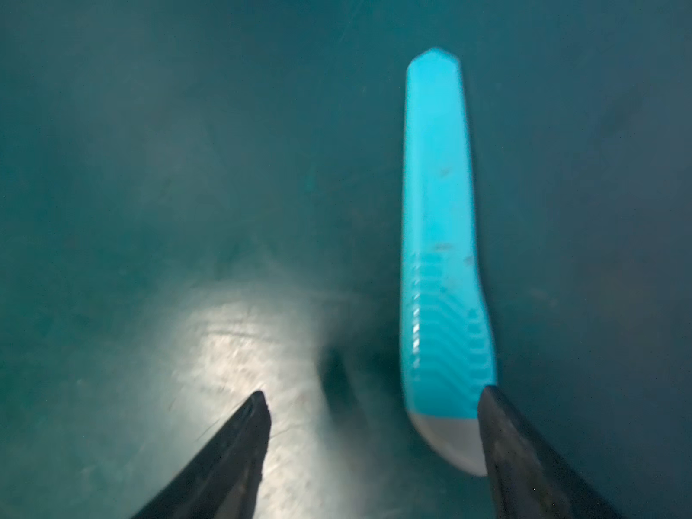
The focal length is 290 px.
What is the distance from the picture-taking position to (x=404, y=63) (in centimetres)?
13.1

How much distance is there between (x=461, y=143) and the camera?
117 mm

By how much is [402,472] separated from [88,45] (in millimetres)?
241

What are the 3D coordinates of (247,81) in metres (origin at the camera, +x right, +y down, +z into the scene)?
(-0.047, -0.081, 0.141)

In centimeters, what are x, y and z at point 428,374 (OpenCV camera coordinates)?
(3.0, 3.8, 10.3)

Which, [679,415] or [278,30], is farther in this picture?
[278,30]

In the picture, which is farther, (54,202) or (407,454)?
(54,202)

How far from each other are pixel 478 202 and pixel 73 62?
21.1 cm

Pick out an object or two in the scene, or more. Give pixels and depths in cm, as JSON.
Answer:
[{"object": "teal knife", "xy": [438, 225], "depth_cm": 11.1}]

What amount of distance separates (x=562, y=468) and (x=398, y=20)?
16.8 cm

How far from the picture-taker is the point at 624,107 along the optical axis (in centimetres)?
11.6

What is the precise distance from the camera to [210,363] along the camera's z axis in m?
0.13

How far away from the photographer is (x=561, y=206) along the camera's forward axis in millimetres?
117

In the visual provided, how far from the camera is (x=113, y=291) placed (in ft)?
0.46

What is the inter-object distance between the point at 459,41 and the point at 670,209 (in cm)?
11.3

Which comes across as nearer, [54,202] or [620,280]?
[620,280]

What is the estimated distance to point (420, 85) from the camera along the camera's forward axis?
0.403ft

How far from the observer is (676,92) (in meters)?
0.11
